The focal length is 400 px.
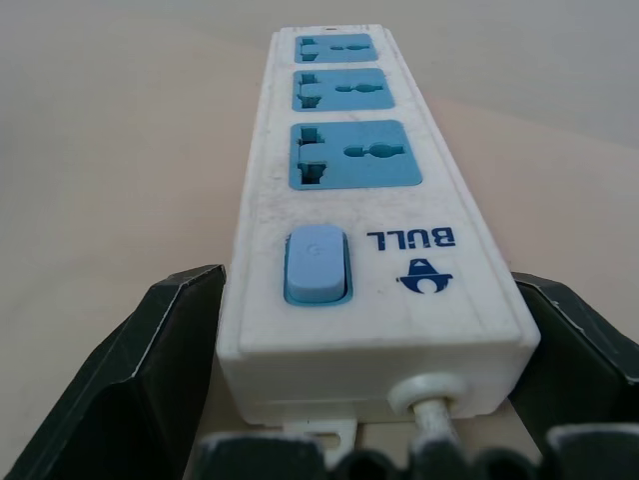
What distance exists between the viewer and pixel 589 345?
0.207 ft

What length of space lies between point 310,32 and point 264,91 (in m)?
0.05

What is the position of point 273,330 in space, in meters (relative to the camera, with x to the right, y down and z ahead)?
(-0.007, 0.015, 0.066)

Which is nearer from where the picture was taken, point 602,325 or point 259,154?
point 602,325

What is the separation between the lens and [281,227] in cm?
8.2

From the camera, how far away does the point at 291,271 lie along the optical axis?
70 mm

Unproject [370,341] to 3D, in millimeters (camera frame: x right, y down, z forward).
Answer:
(9, 17, 65)

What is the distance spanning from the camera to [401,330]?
6.6 centimetres

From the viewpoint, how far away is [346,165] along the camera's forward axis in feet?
0.32

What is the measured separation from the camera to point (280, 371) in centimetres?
6.7

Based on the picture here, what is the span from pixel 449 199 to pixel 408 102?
0.155ft

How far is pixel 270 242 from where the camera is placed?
80mm

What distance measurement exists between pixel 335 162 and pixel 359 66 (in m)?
0.06

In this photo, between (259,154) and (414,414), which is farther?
(259,154)

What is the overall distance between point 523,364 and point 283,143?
7.5 cm

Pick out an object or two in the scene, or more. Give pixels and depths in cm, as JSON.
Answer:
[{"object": "blue switch", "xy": [318, 266], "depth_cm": 7.1}]

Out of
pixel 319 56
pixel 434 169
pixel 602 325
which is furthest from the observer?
pixel 319 56

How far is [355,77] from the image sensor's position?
13.2 cm
